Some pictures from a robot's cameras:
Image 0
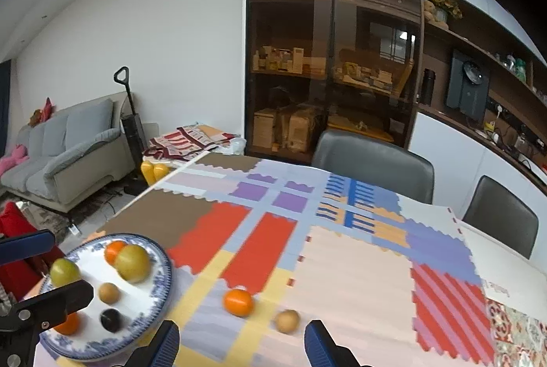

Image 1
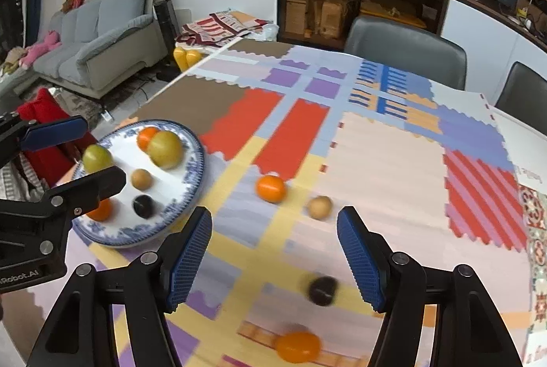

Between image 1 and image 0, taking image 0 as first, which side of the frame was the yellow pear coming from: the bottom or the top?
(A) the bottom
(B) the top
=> A
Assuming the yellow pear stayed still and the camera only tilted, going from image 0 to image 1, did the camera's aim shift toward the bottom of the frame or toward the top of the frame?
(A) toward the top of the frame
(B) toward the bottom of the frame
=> B
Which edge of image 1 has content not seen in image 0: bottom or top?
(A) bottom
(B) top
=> A
